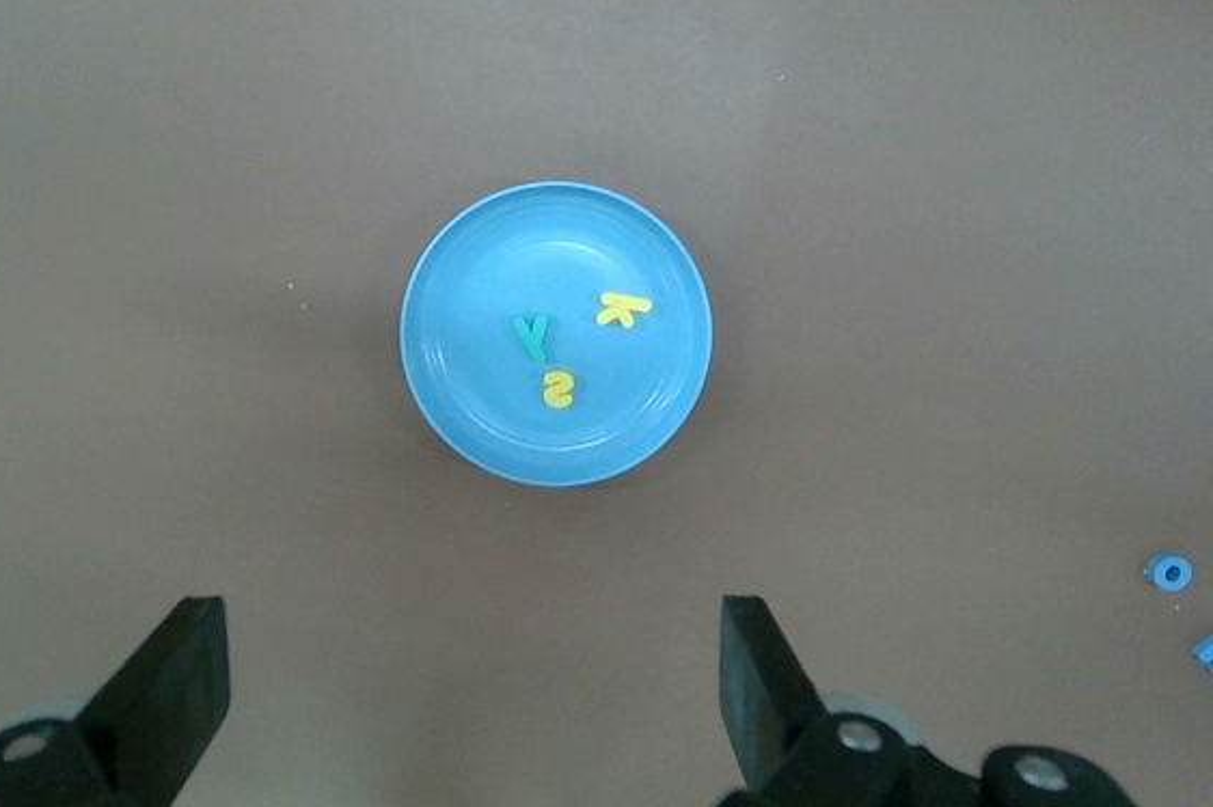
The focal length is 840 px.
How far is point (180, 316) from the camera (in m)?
0.562
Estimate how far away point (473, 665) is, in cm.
59.3
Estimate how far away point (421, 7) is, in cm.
52.8
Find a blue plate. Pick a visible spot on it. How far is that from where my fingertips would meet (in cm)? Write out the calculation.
Where the fingertips would meet: at (476, 614), depth ≈ 16.4 cm
Blue plate: at (557, 326), depth ≈ 55.2 cm
Forward = object depth - fingertip depth = 55.2 - 16.4 = 38.8 cm
Right of the fingertips ≈ 2.9 cm
Down from the fingertips ≈ -4.4 cm
Straight-line distance = √(forward² + right² + down²) = √(38.8² + 2.9² + (-4.4)²) = 39.2 cm
